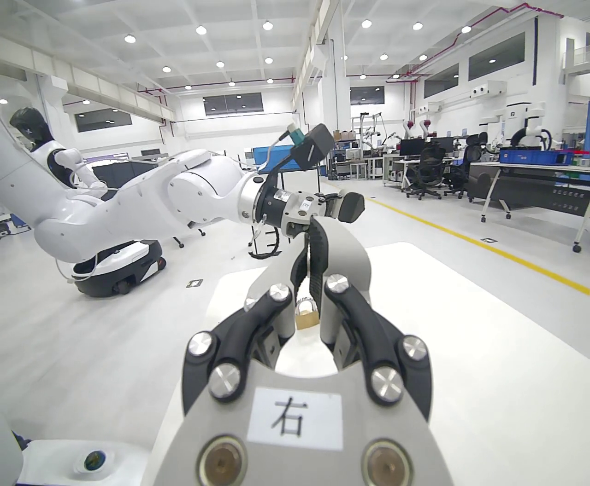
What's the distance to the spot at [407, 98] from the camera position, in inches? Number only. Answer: 262.2
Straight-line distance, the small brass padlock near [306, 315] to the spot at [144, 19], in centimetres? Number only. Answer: 580.5
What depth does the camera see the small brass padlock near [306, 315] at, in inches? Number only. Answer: 16.1
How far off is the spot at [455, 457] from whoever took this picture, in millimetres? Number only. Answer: 200
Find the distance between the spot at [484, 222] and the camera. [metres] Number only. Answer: 2.780
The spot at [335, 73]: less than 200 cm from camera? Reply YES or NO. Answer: NO.
